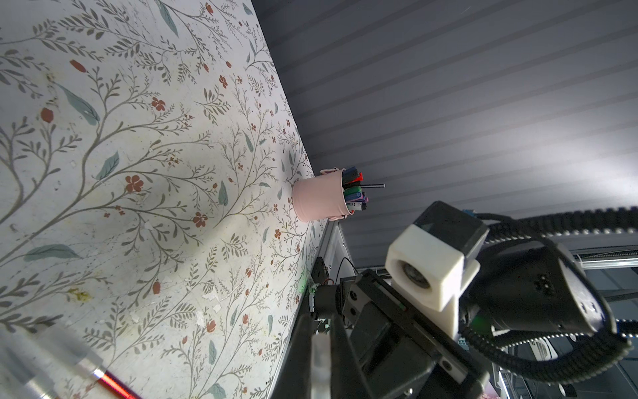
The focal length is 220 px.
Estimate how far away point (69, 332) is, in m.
0.155
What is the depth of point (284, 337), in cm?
38.2
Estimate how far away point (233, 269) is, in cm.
30.2
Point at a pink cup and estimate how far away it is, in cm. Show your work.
Pixel: (317, 193)
Endpoints: (316, 176), (325, 217)
Apparent span = sqrt((325 - 316)^2 + (217 - 176)^2) = 42 px
Actual span ≈ 8.4 cm
Distance from the camera = focal length * actual span / apparent span = 220 * 8.4 / 42 = 44.0 cm
